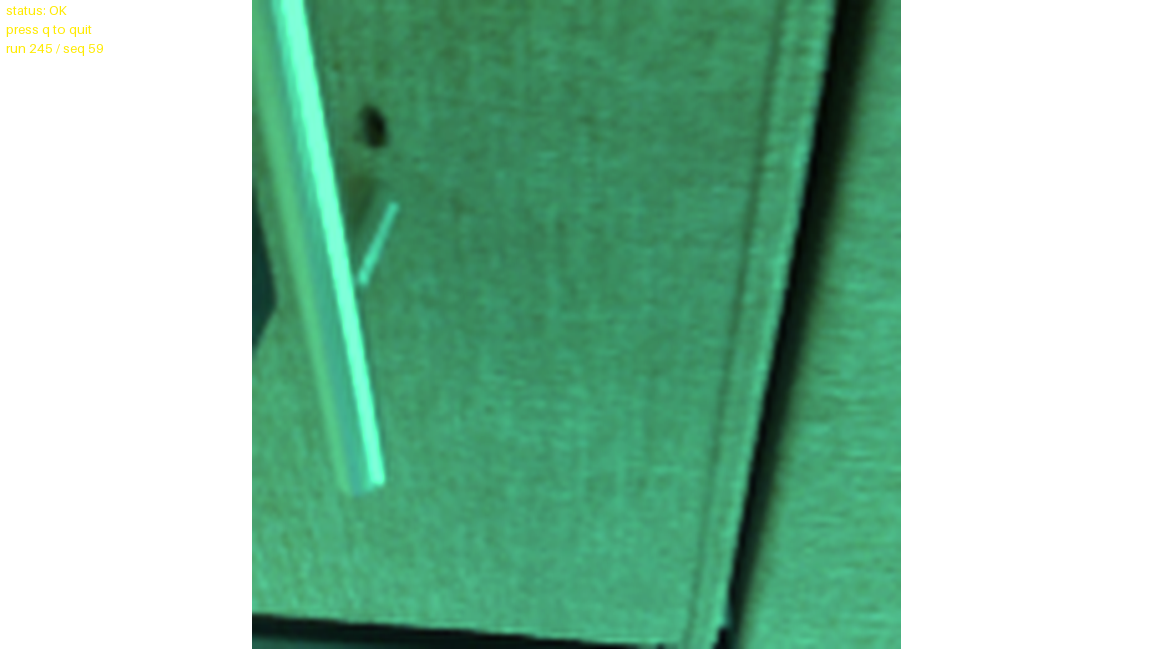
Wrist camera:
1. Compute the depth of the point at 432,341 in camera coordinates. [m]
0.162 m
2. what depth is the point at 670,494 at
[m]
0.183 m
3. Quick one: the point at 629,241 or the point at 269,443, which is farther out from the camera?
the point at 269,443
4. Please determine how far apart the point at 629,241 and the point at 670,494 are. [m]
0.063 m
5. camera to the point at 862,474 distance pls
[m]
0.177 m
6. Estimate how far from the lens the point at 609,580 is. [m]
0.198 m
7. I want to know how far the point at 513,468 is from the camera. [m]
0.180 m
